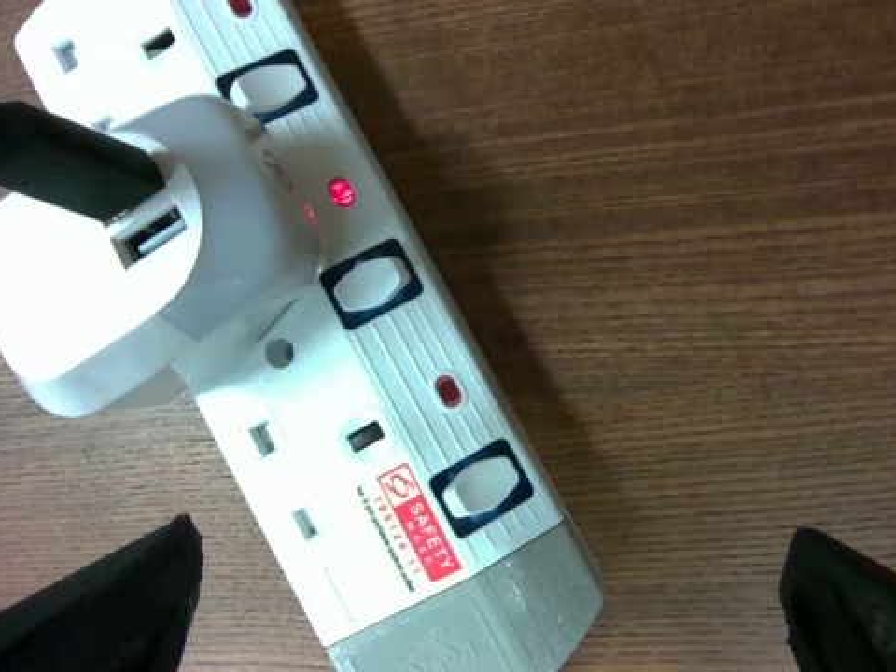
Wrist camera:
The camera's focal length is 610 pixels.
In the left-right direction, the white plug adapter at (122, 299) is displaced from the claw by 6.9 centimeters to the left.
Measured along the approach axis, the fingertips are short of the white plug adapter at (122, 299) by 3.2 centimeters.
